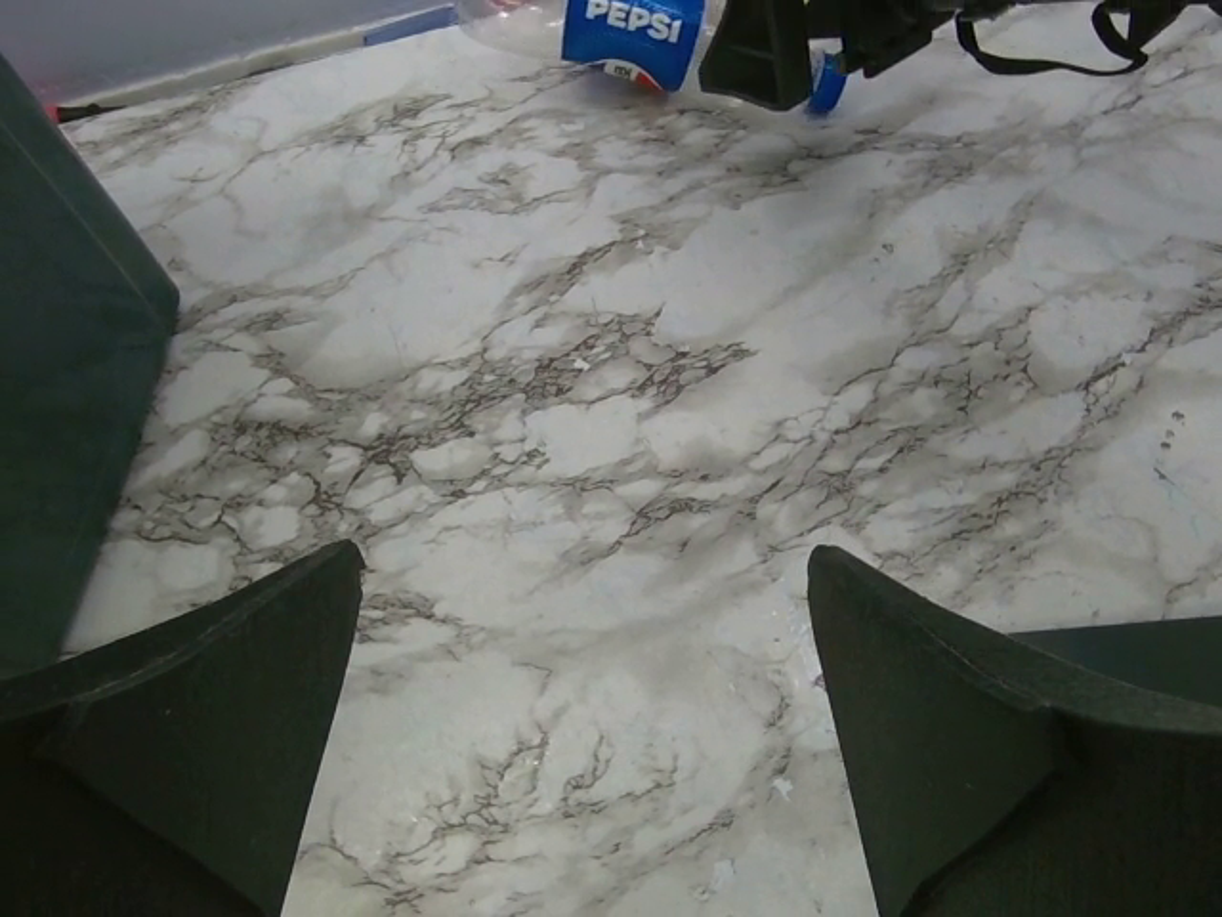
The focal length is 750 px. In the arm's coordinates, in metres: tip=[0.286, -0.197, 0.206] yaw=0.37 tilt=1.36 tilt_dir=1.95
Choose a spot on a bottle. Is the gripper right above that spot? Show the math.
Bottle: pixel (652, 42)
Spot straight below the gripper: (619, 720)
Gap right in the picture: about 0.023 m
Gap up in the picture: about 0.366 m
Picture right, in the arm's axes = (cos(yaw), sin(yaw)) = (cos(0.37), sin(0.37)) = (0.932, 0.362)
Picture up, in the arm's axes = (-sin(yaw), cos(yaw)) = (-0.362, 0.932)
Move = gap right * picture right + gap up * picture up = 0.023 * (0.932, 0.362) + 0.366 * (-0.362, 0.932) = (-0.111, 0.349) m
Goal = tip + move = (0.286, -0.197) + (-0.111, 0.349) = (0.175, 0.152) m
Distance to move = sqrt((-0.111)^2 + 0.349^2) = 0.366 m
Lined up (within 0.02 m)? 0.366 >= 0.02, so no
